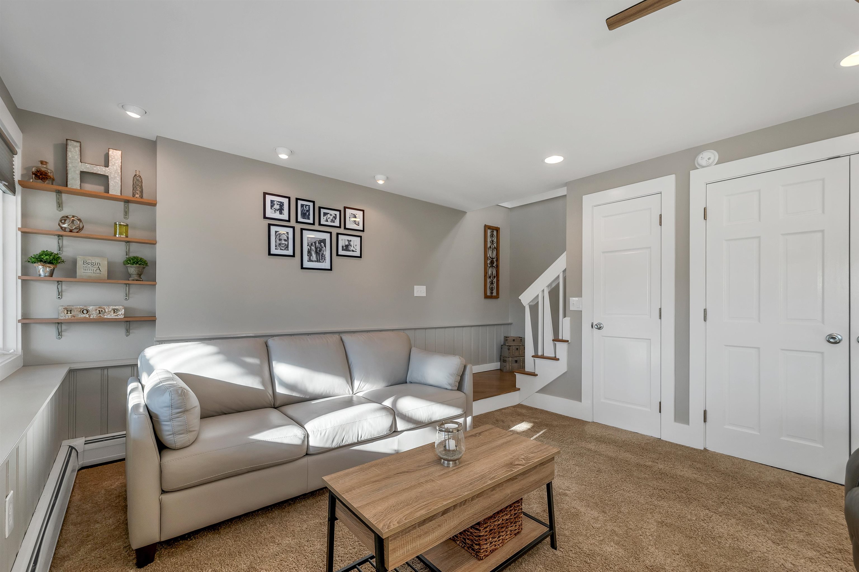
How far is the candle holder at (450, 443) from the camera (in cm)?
144.6
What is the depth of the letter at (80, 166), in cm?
233.1
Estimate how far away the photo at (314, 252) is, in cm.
324.2
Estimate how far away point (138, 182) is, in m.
2.403
